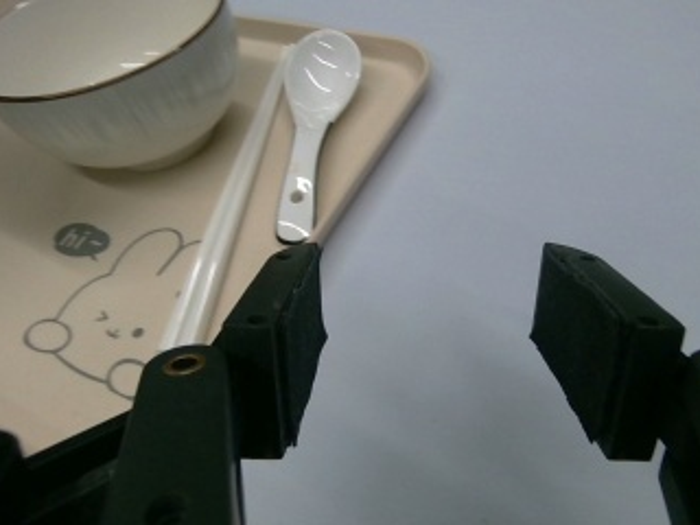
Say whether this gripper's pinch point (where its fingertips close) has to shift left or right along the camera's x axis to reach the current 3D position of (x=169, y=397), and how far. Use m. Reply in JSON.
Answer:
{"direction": "left", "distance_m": 0.042}

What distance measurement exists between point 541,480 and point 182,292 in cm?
15.0

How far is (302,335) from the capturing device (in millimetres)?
87

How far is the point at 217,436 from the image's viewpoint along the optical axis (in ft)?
0.191

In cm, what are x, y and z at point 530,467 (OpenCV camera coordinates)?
(5.6, 6.4, 14.3)

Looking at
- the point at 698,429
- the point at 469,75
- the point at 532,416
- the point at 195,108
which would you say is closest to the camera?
the point at 698,429

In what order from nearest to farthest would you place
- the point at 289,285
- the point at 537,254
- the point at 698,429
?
the point at 698,429 → the point at 289,285 → the point at 537,254

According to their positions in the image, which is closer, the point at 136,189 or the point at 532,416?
the point at 532,416

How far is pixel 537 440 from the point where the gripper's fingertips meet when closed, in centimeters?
7.3

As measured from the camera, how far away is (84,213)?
24.3 cm

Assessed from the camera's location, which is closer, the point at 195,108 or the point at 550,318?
the point at 550,318

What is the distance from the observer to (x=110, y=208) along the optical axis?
0.242 meters

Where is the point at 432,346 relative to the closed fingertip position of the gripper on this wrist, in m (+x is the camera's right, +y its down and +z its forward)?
(0.012, 0.022, 0.061)

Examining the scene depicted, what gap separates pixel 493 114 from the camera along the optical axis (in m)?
0.241

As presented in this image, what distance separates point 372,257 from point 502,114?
10.9 cm

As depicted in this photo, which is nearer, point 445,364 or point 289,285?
point 289,285

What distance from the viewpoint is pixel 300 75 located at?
25.8 centimetres

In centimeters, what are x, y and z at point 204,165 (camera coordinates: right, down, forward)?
(-7.4, -5.0, 24.9)

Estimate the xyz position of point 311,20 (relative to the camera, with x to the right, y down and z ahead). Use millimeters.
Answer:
(-26, -166, 328)

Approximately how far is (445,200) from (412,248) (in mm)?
31

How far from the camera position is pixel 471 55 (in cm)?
27.5

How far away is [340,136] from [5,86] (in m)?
0.150

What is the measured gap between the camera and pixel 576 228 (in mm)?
192

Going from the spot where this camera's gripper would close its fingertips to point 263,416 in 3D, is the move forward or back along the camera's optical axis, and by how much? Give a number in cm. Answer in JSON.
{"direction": "back", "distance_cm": 3.5}

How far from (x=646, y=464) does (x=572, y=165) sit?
5.21 inches

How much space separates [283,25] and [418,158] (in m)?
0.146

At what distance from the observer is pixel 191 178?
9.63 inches
